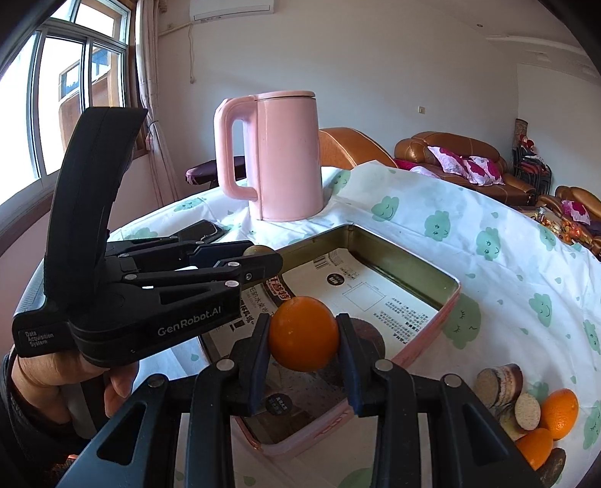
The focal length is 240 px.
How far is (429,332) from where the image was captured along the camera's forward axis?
0.14m

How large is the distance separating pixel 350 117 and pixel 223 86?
1321 millimetres

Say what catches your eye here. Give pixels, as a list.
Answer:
- tin (447,298)
- dark fruit (553,466)

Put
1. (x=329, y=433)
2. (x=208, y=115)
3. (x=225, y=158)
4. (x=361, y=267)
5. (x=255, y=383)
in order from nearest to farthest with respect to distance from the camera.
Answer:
(x=255, y=383) < (x=329, y=433) < (x=361, y=267) < (x=225, y=158) < (x=208, y=115)

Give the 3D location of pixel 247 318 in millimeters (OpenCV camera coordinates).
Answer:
(-50, 69, 208)

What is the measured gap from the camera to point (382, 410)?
0.187 ft

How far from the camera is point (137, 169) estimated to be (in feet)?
4.90

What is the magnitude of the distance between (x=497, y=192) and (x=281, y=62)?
262.7cm

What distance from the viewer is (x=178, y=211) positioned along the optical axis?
393mm

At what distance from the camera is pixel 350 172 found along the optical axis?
17.39 inches

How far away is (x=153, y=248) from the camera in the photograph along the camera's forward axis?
0.472ft

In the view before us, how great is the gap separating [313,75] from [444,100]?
1737 millimetres

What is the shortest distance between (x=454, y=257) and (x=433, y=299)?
115 millimetres

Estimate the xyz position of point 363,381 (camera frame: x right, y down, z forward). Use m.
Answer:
(0.022, 0.047, 0.068)

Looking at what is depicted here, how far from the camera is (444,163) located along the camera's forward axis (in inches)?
76.98

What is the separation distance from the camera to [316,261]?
0.27 metres

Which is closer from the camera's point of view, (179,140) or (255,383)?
(255,383)

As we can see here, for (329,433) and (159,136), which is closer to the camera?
(329,433)
